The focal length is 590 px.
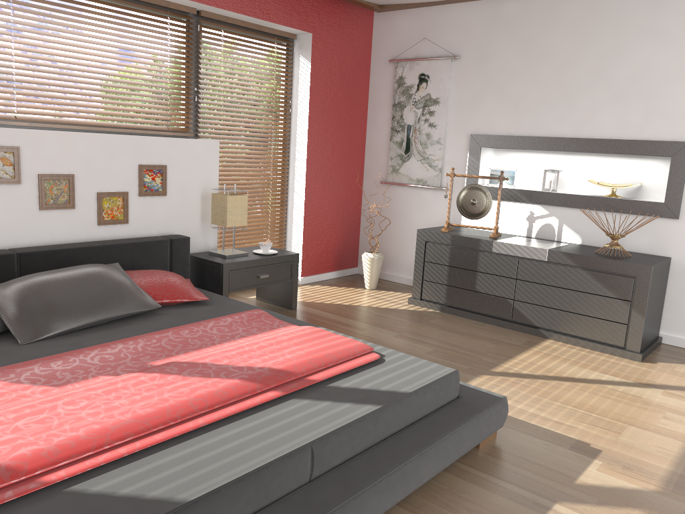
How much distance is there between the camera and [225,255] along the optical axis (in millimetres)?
4004

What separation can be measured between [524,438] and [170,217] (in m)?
2.61

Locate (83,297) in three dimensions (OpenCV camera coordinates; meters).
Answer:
(-1.20, 0.19, 2.76)

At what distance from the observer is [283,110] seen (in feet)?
16.3

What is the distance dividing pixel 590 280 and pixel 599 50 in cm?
166

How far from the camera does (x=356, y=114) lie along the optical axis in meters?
5.43

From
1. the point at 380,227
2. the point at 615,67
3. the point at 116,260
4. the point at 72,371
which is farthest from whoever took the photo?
the point at 380,227

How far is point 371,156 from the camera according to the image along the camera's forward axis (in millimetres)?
5571

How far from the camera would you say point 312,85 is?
16.2ft

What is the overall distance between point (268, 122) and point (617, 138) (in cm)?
265

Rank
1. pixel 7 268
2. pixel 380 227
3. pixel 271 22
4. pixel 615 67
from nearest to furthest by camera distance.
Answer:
pixel 7 268, pixel 615 67, pixel 271 22, pixel 380 227

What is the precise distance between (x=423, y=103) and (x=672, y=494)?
12.1ft

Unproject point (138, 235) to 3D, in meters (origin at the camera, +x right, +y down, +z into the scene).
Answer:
(-1.31, -0.14, 3.81)

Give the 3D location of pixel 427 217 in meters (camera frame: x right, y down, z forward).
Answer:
(0.75, -0.35, 5.24)

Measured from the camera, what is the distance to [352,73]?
5298mm

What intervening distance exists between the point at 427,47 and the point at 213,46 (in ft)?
5.97

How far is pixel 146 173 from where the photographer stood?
3.78m

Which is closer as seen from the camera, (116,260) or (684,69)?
(116,260)

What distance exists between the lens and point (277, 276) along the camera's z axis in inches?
166

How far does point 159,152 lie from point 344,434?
2.57 m

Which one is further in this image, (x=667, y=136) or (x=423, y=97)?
(x=423, y=97)

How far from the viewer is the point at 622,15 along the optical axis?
407cm

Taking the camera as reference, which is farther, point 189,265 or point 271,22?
point 271,22
